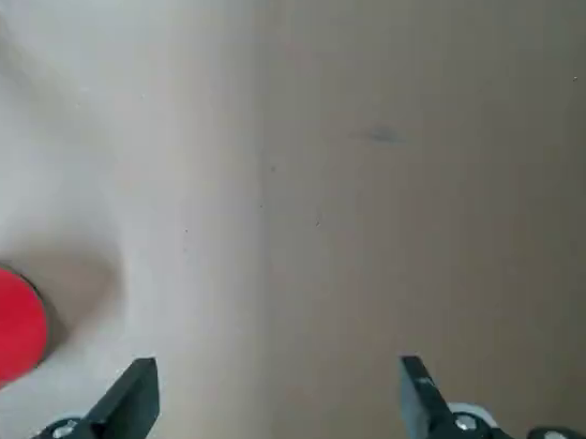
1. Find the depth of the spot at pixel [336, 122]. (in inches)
23.1 inches
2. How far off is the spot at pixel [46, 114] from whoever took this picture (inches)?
24.2 inches
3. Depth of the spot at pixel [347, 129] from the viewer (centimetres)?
58.7 centimetres
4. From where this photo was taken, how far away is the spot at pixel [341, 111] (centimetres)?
58.5 centimetres
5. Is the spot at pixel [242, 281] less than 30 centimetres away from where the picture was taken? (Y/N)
N
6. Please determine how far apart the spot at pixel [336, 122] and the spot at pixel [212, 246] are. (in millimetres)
255 millimetres
